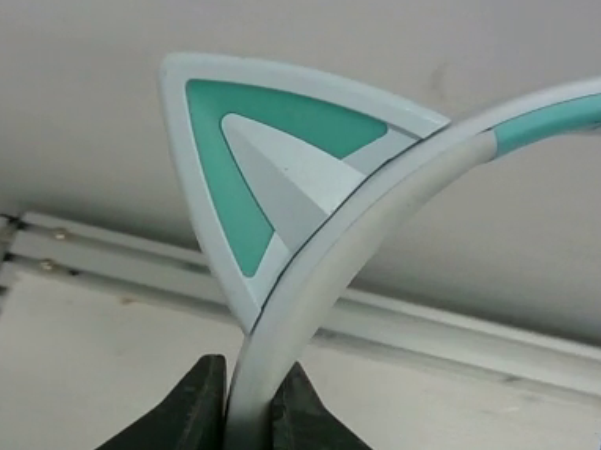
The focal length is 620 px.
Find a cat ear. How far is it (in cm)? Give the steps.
Location: (276, 142)
Edges: (170, 57), (332, 211)
Span in the image = sqrt((332 - 170)^2 + (211 - 57)^2) = 224 px
Physical span ≈ 4.2 cm
Depth = focal length * physical span / span in the image = 620 * 4.2 / 224 = 11.6 cm
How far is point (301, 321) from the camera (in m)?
0.116
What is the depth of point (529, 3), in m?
0.266
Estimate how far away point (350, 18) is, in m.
0.297
